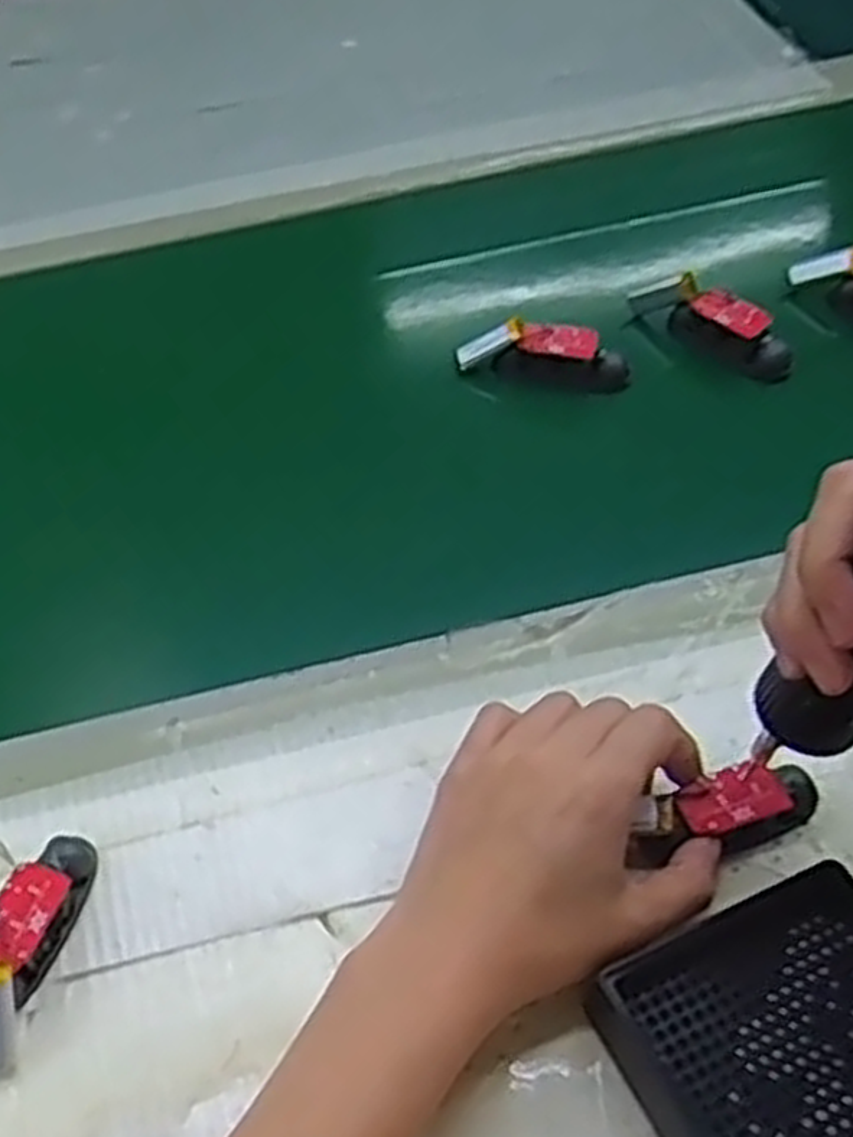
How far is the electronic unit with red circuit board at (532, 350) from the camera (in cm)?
55.4
